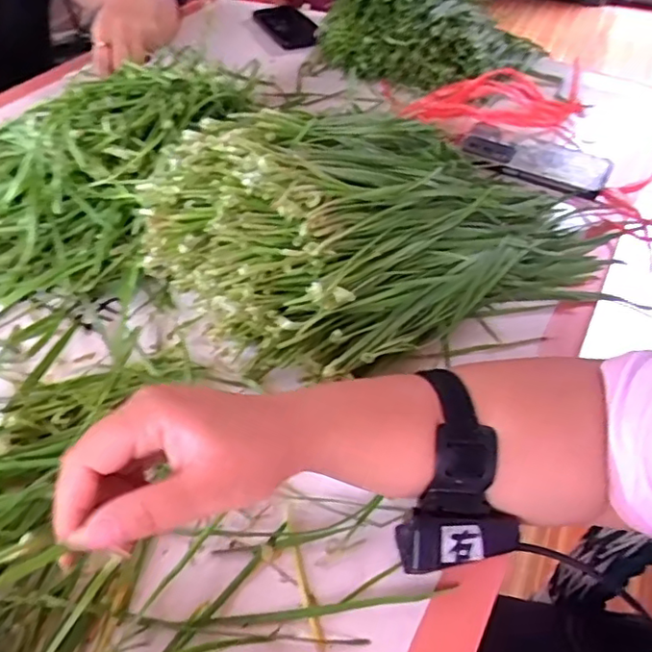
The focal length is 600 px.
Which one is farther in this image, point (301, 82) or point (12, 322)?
point (301, 82)

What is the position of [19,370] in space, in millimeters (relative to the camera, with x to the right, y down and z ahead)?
(-237, 35, 468)

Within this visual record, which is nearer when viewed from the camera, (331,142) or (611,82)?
(331,142)

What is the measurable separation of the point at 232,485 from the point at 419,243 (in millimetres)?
276

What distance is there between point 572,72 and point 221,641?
819 mm

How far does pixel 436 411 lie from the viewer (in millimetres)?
360

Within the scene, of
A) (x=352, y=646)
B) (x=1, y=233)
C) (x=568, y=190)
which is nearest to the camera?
(x=352, y=646)

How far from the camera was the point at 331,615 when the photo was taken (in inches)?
13.97

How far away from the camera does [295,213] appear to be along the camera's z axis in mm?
412

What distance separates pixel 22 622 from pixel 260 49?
861 millimetres

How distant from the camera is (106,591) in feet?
1.143

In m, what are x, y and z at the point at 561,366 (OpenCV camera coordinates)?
(0.154, 0.027, 0.396)

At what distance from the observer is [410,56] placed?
0.783 meters

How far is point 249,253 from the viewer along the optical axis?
0.444 metres

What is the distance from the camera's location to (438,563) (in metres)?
0.348

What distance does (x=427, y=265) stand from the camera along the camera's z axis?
49.4cm

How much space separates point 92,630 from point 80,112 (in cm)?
44.9

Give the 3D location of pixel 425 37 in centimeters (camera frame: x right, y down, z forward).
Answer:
(12.7, -36.7, 77.1)

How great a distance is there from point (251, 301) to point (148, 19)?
0.510 meters

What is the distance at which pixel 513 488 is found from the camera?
1.187 ft

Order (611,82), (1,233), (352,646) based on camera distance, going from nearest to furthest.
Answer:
1. (352,646)
2. (1,233)
3. (611,82)

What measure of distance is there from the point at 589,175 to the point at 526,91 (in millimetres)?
173

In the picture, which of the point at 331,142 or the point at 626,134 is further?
the point at 626,134
